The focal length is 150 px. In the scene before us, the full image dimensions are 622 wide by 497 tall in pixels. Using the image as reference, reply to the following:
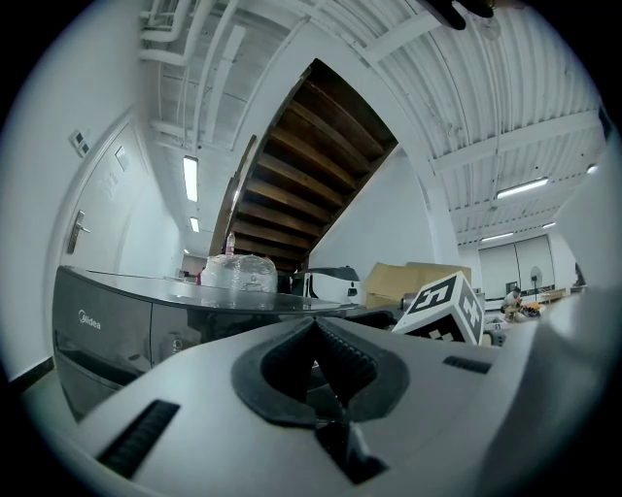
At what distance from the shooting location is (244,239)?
1.846 metres

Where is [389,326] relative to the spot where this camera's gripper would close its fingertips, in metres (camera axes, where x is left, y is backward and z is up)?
(-0.108, -0.083, -0.069)

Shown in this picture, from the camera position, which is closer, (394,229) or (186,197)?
(394,229)

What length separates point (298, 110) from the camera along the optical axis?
982 mm

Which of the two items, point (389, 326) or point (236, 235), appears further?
point (236, 235)

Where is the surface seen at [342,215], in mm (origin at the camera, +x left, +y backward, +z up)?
(-408, -1963, 436)

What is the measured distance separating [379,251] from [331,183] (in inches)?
37.92

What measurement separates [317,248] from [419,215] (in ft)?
4.718

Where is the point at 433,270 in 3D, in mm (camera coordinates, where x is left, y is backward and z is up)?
(-671, -674, -131)

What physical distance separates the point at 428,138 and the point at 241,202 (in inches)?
94.46

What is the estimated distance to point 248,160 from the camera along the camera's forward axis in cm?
135.7

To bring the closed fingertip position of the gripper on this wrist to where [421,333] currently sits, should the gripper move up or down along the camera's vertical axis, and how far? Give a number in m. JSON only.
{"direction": "down", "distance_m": 0.024}

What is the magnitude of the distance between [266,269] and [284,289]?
2.707ft

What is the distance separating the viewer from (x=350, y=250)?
1.767m

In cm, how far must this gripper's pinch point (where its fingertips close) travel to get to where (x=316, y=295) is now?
122.1

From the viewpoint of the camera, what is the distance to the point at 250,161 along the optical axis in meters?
1.198

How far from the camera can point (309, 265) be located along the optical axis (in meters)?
2.303

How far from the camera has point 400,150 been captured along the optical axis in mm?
1458

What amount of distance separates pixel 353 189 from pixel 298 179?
725 millimetres

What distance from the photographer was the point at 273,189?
4.871ft

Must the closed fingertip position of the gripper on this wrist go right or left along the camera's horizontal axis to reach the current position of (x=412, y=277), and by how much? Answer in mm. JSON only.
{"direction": "right", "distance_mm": 543}

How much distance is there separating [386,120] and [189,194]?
3.062 meters

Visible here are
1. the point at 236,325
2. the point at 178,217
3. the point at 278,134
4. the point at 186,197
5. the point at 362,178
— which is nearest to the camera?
the point at 236,325

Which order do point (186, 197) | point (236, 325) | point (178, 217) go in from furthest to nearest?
point (178, 217) > point (186, 197) > point (236, 325)

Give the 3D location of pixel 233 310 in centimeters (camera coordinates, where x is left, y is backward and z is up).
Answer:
(9.9, -16.3, -8.0)

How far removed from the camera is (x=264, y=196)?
145.6cm
